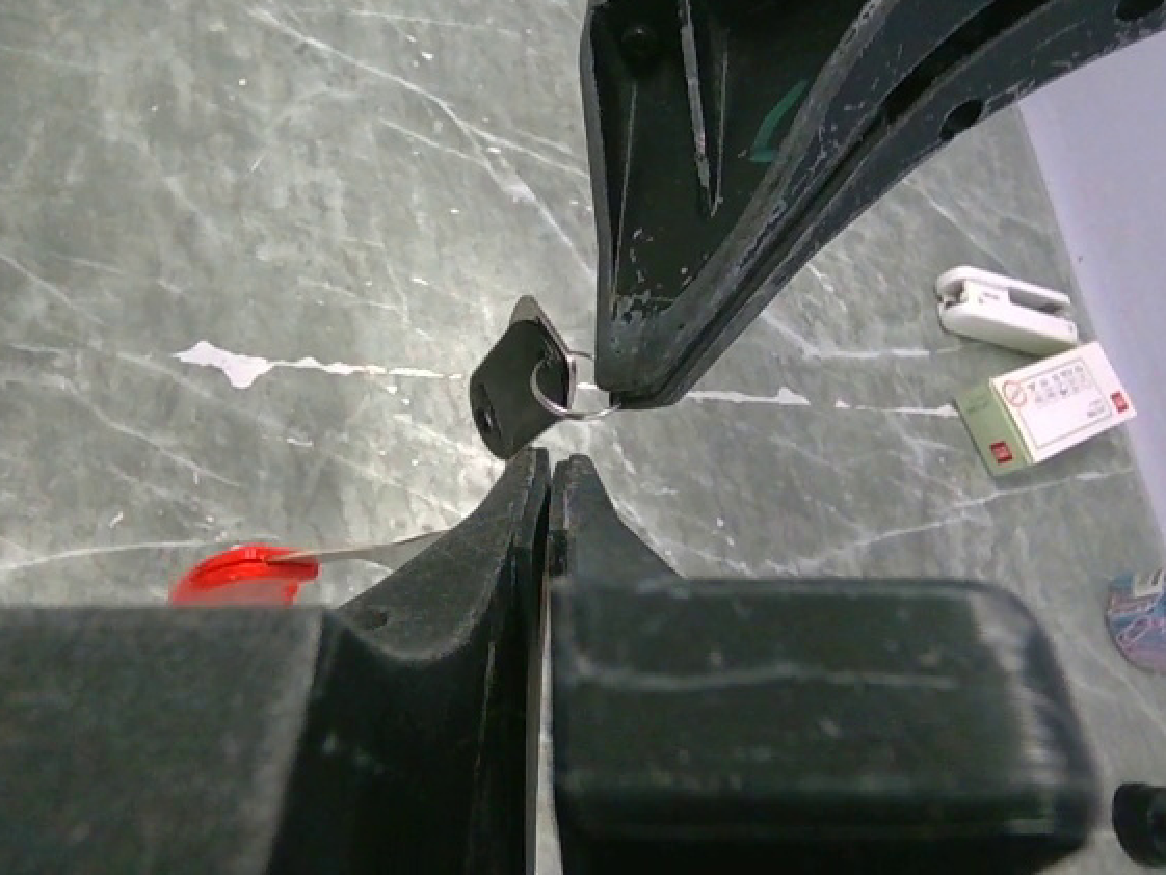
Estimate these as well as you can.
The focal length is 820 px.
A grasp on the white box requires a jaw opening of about 0.053 m.
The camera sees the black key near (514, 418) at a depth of 0.174 m.
